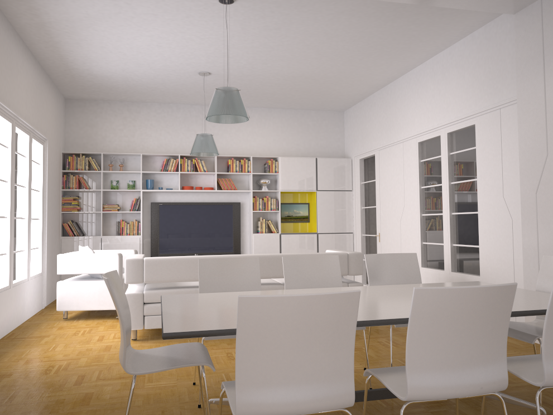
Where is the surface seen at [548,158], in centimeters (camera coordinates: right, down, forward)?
(256, -46, 464)

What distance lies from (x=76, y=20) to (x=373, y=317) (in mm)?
4917

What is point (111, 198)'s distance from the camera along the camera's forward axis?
354 inches

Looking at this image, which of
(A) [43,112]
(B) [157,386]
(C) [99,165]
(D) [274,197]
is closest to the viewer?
(B) [157,386]

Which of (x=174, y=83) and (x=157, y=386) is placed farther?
(x=174, y=83)

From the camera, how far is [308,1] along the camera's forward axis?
5116 mm

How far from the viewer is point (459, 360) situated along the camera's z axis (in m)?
2.04

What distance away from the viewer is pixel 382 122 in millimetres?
8457

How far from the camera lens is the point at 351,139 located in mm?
9803

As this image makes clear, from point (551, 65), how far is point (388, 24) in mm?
1889

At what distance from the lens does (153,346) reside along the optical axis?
4.90 metres

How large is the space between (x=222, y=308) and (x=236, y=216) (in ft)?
22.0

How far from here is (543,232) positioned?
4.72m

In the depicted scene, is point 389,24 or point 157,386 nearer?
point 157,386

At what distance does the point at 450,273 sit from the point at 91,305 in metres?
4.65

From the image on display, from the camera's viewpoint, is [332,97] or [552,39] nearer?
[552,39]

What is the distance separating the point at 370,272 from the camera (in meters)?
4.05

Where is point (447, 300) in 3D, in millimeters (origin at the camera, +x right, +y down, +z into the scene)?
(678, 369, 1967)

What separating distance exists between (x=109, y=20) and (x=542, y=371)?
17.5 feet

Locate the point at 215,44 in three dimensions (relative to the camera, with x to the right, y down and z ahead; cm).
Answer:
(-78, -209, 632)

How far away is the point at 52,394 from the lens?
11.6ft

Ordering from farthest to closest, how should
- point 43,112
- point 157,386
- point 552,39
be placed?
point 43,112 > point 552,39 > point 157,386

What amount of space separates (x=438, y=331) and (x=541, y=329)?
162 centimetres
